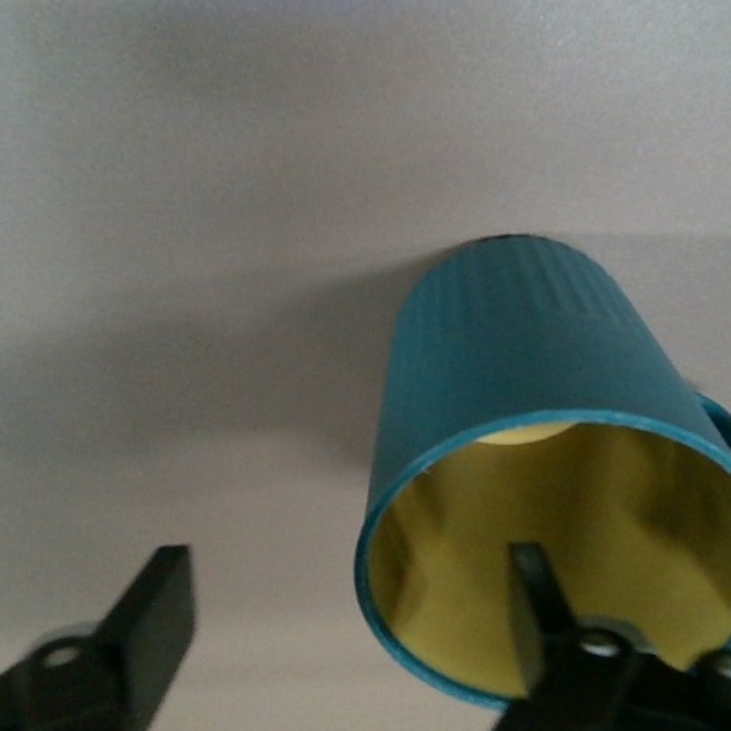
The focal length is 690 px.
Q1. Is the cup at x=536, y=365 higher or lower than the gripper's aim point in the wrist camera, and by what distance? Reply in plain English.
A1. You need 5.2cm up.

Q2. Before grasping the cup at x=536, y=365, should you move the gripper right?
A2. yes

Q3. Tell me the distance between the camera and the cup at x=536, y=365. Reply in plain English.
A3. Looks like 13.7cm.

